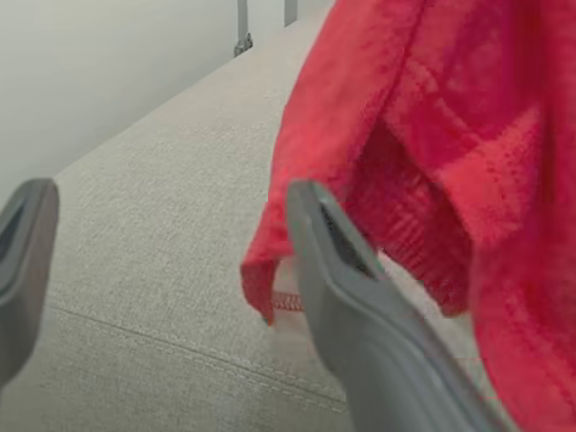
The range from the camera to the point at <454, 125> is 16.4 cm.
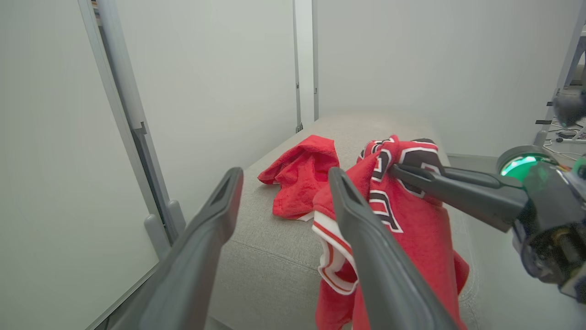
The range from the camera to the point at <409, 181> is 16.2 cm.
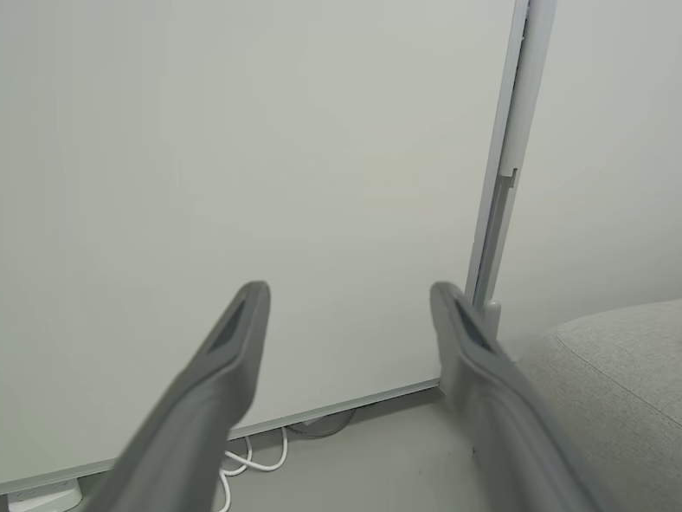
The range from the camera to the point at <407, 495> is 67.4 cm.
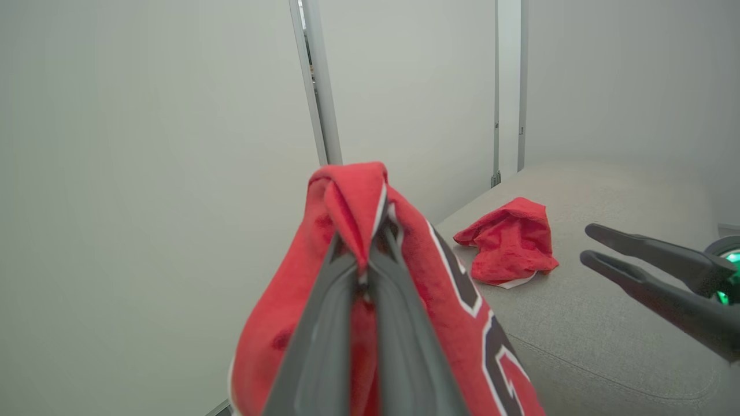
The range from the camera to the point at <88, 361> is 46.3 cm.
